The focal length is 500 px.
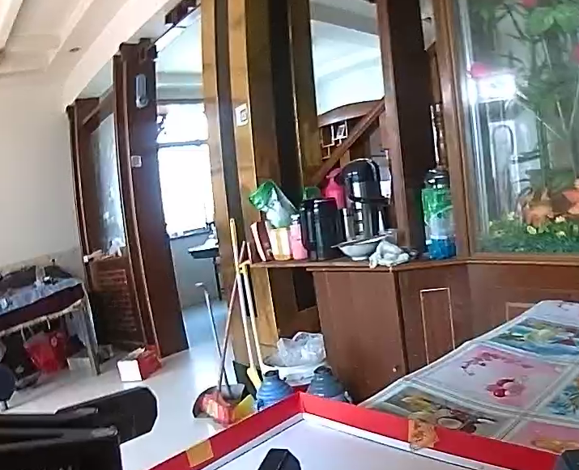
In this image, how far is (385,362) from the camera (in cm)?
170.9

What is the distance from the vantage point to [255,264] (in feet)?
7.327

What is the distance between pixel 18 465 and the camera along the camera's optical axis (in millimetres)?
119

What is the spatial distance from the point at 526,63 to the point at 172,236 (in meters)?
3.469

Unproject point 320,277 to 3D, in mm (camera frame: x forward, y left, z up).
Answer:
(1894, -117, -160)

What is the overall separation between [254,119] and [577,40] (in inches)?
56.09

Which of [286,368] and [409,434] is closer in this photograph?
[409,434]

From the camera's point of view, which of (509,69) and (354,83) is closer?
(509,69)

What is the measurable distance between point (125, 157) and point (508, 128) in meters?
2.996

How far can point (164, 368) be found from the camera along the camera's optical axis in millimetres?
3392

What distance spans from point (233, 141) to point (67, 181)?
3057mm

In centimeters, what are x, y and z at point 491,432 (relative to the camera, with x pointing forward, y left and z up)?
(38.9, -17.5, -17.4)

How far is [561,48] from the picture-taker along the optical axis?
1.325 m

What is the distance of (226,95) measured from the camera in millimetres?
2427

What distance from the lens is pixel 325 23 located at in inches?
176.02

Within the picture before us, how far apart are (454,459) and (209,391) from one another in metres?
2.275

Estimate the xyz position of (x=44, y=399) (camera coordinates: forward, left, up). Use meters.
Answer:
(3.108, 1.798, -1.025)

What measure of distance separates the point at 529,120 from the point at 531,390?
123.7 cm

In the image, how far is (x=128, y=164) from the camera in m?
3.702

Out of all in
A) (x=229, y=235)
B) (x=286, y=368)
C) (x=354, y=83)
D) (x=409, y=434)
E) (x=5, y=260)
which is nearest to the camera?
(x=409, y=434)

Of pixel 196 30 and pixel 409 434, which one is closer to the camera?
pixel 409 434

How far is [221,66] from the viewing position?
95.77 inches

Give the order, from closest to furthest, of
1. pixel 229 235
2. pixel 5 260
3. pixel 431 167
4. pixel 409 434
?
pixel 409 434, pixel 431 167, pixel 229 235, pixel 5 260
